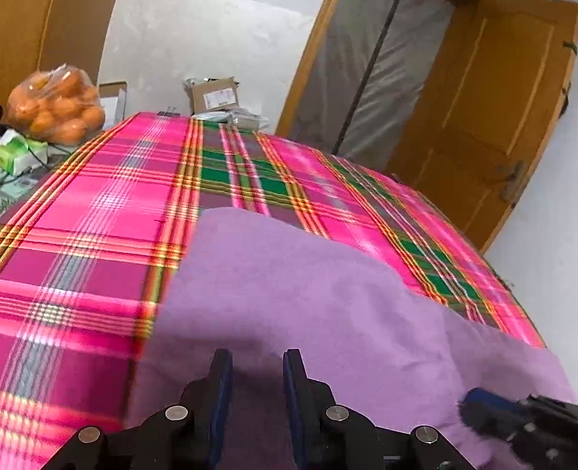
Pixel column 367, row 252 is at a depth of 321 mm.
The range offset of pixel column 386, row 156 beyond pixel column 194, row 402 is 1816 mm.
Of pixel column 91, row 174 and pixel column 458, row 344, the more remote from the camera is pixel column 91, row 174.
Taking depth into account, pixel column 57, row 399 and pixel column 458, row 344 are 288 mm apart.
Comparing pixel column 57, row 399 and pixel column 407, row 230, the more distant object is pixel column 407, row 230.
Pixel column 386, row 156 lies at a distance from pixel column 407, row 230 of about 1619 mm.
The 3D distance between pixel column 91, row 174 and pixel column 367, row 252 comes to 322 mm.
